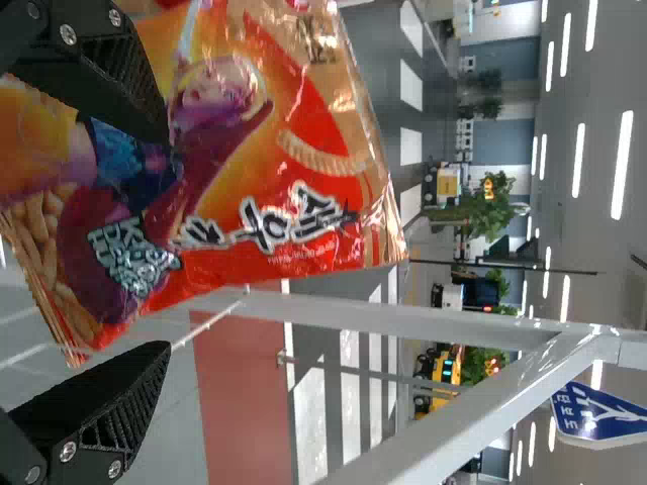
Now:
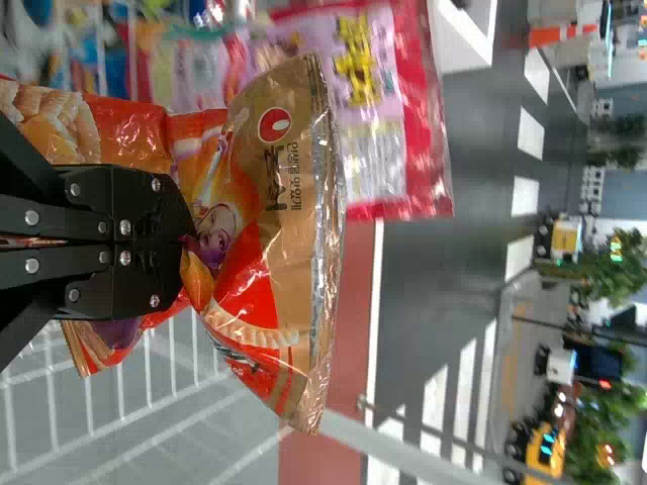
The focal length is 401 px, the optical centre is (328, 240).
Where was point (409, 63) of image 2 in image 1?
out of view
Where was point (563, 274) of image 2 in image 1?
[448, 216]
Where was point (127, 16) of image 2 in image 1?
out of view
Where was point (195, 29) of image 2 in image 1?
out of view
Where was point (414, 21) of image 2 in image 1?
out of view
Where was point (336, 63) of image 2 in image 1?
out of view
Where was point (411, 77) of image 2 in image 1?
out of view
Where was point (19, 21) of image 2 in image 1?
out of view
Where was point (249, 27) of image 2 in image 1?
out of view
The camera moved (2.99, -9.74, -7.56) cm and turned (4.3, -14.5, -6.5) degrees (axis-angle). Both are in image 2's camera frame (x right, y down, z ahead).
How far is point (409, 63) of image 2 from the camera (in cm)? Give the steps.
In image 1: out of view, so can't triangulate
Depth: about 27.3 cm
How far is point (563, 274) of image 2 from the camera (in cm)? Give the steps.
In image 1: (448, 216)
Lens distortion: small
Corrected for the turn = (448, 216) rotated by (-4.3, 14.5, 6.5) degrees = (571, 267)
Parallax in x = 571 - 563 = 8 px, too small to triangulate
Depth: about 601.4 cm
